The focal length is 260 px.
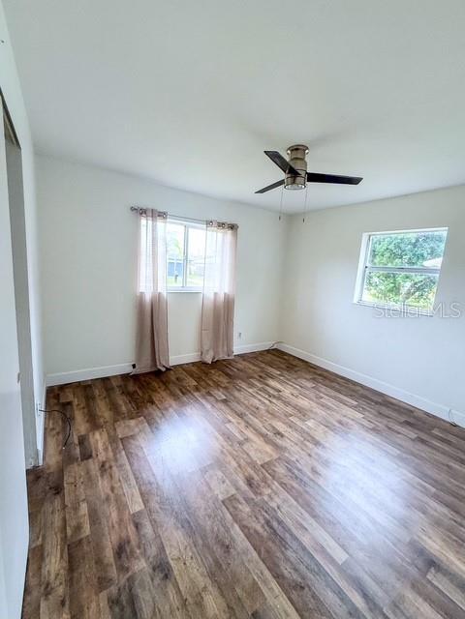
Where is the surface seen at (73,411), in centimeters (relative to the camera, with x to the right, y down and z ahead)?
(-154, 99, 247)

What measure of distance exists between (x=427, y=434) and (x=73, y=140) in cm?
421

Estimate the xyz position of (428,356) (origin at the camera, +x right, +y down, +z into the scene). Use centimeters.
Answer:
(222, 53, 289)

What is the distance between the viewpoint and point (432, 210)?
9.23ft

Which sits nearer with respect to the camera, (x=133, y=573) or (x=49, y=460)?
(x=133, y=573)

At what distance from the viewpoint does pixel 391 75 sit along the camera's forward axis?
126 centimetres

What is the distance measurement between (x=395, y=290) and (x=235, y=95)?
2.87m

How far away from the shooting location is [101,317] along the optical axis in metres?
3.10

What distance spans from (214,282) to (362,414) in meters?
2.51

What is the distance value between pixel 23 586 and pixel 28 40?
8.14ft

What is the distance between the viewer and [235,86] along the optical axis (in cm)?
142

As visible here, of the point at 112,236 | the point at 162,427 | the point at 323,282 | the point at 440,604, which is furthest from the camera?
the point at 323,282

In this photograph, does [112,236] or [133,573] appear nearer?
[133,573]

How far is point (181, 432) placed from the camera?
227 cm

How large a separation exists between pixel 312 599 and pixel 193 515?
70cm

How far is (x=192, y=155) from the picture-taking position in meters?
2.29

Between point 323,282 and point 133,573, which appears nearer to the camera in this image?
point 133,573

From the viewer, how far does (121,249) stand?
3098 millimetres

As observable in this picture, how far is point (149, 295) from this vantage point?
330 centimetres

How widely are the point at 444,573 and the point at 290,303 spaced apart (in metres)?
3.62

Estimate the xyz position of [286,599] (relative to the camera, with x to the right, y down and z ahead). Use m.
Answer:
(0.24, 1.31, 1.15)

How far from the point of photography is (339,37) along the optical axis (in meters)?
1.08

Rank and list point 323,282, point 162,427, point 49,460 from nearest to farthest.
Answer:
point 49,460, point 162,427, point 323,282
